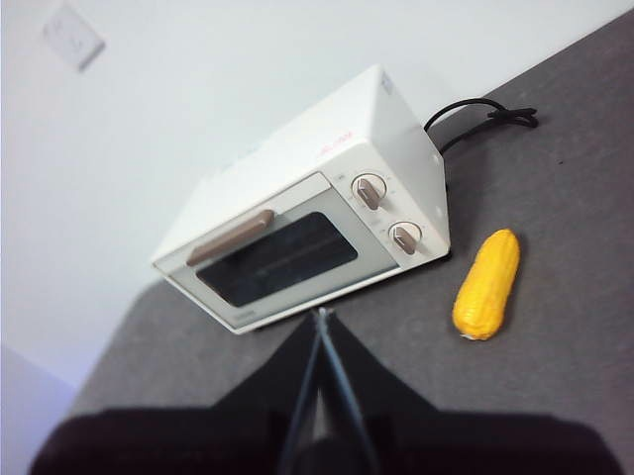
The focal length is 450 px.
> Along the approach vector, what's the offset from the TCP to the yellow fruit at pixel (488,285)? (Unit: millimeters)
Close to 276 mm.
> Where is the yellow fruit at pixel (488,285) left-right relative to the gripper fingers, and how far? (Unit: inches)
Roughly 6.3 in right.
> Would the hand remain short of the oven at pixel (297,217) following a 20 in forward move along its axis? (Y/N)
N.
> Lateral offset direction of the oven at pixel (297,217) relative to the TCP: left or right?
Left.
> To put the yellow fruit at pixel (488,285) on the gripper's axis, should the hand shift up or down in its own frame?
It's down.
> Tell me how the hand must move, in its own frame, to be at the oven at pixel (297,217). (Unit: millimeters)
Move the gripper 30 mm left, 93 mm down and 372 mm forward.
